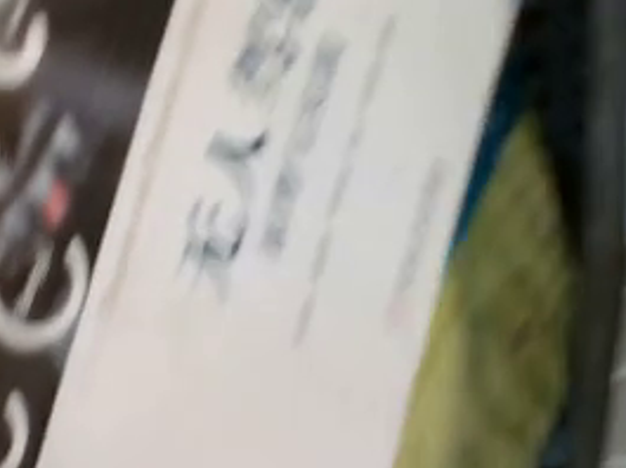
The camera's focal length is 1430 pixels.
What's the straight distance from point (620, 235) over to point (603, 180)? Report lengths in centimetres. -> 5.0 cm.
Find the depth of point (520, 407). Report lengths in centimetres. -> 48.6 cm.
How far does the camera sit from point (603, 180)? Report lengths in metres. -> 0.493 m.
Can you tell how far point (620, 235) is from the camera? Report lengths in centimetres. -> 53.7 cm.
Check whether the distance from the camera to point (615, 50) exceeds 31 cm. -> Yes.
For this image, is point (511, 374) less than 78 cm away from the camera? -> Yes.
